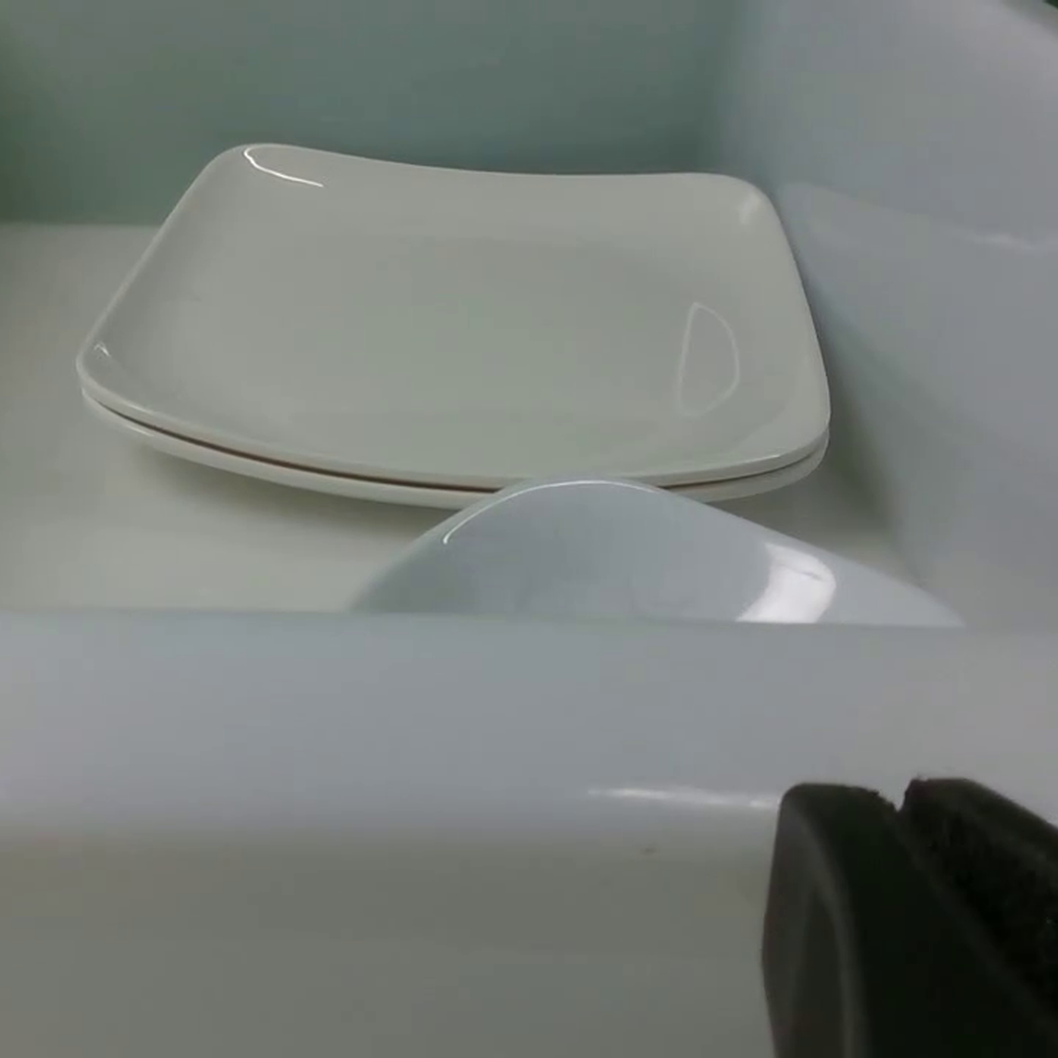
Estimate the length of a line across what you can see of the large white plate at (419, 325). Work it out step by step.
True size ≈ 24.1 cm
Opposite edges: (113, 299), (817, 346)
Size in pixels = √((817 − 113)² + (346 − 299)²) = 706 px
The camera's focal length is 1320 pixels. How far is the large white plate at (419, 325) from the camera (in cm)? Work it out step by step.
Depth = focal length × true size ÷ size in pixels = 1320 × 24.1 ÷ 706 = 45.1 cm
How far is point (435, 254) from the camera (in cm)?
52.1
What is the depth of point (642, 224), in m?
0.527
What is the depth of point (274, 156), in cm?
55.6
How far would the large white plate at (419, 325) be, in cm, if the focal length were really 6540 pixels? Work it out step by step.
Depth = focal length × true size ÷ size in pixels = 6540 × 24.1 ÷ 706 = 223.2 cm
